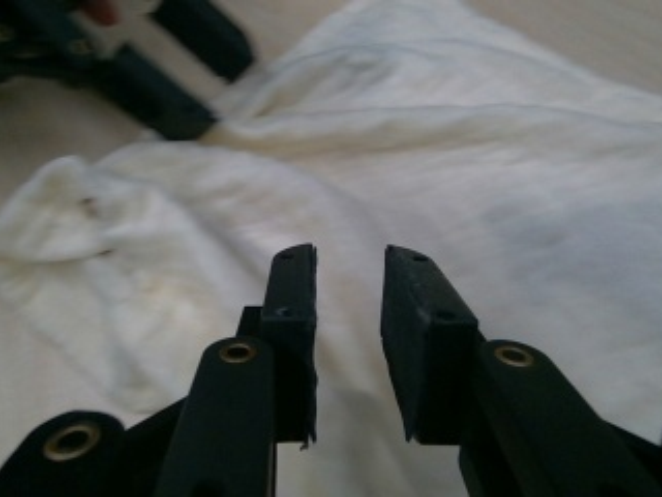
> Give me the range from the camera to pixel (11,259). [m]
~0.172 meters.
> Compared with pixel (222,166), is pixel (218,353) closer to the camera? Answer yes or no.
Yes.
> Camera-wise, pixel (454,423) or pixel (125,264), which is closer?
Pixel (454,423).
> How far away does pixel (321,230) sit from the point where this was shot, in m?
~0.173 meters.
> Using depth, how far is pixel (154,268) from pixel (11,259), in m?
~0.061 meters.
